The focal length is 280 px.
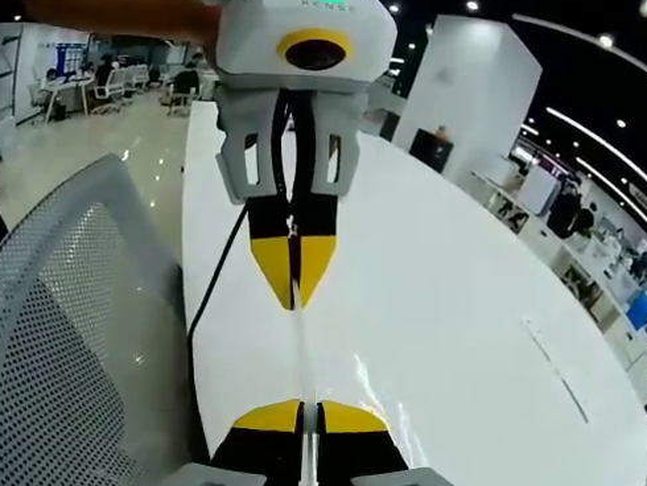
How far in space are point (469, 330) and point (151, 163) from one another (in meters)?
2.96

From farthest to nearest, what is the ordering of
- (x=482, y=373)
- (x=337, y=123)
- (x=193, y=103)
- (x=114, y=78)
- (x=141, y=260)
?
1. (x=114, y=78)
2. (x=193, y=103)
3. (x=482, y=373)
4. (x=141, y=260)
5. (x=337, y=123)

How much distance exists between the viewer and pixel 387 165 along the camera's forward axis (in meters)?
1.10

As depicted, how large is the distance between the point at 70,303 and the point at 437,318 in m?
0.44

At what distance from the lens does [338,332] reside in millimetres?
311

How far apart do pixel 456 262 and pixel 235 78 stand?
0.58m

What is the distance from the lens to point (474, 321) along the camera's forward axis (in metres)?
0.41

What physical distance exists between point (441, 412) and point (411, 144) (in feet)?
8.87

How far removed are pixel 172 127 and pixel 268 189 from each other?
4.24m

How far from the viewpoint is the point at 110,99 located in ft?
12.23

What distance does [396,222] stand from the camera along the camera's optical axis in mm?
628

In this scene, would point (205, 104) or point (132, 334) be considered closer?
point (132, 334)

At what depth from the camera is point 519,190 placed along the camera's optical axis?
1.88 m

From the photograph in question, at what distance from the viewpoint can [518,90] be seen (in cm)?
199.0

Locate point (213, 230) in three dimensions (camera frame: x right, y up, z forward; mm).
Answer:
(-164, 21, 394)

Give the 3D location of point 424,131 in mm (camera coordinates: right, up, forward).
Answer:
(960, 1068, 2384)

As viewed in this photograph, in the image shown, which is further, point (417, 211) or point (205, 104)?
point (205, 104)

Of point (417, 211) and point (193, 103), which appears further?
point (193, 103)

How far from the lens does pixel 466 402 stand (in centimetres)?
27.0

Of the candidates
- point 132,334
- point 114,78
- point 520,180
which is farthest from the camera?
point 114,78

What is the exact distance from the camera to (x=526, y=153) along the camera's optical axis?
385.4cm

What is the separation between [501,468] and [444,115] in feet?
8.93

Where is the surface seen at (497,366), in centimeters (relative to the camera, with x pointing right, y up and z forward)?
(26.8, -18.0, 33.5)
